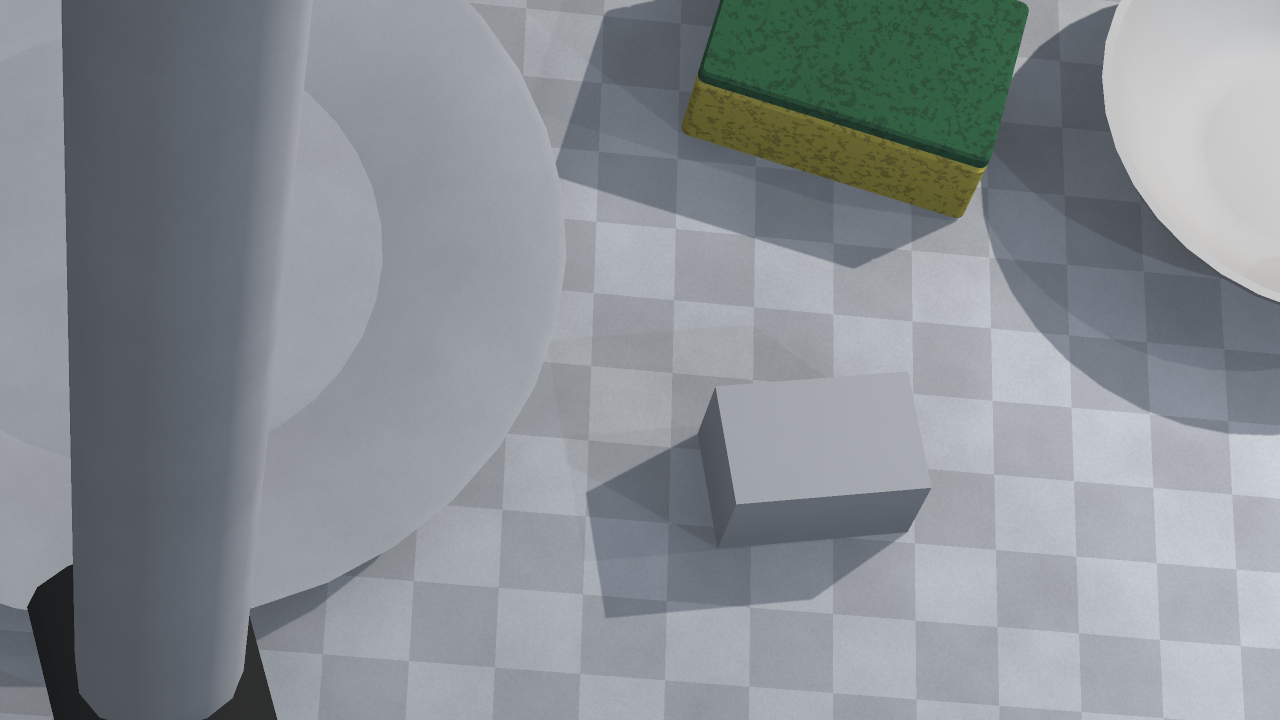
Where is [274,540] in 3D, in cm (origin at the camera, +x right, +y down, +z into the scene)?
(-10.4, 5.1, 97.2)

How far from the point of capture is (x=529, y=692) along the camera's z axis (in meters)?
0.978

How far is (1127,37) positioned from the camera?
106.9 cm

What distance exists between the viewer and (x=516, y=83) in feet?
3.426

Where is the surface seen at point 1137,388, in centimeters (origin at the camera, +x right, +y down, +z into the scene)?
(15.3, 0.9, 104.9)

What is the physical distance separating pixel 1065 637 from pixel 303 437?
0.232 meters

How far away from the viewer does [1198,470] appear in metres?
1.040

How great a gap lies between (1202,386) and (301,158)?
11.23 inches

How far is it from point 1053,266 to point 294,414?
0.796 feet

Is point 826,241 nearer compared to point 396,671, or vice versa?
point 396,671

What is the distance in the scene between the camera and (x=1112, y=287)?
1064 mm

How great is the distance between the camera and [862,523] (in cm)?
100.5

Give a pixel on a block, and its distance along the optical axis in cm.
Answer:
(813, 459), 98.6 cm

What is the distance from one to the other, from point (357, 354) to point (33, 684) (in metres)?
0.138

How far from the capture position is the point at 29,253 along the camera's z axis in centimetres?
101.1

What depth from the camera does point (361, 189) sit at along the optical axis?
1036 millimetres

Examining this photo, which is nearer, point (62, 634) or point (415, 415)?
point (62, 634)

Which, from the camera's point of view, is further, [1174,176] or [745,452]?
[1174,176]
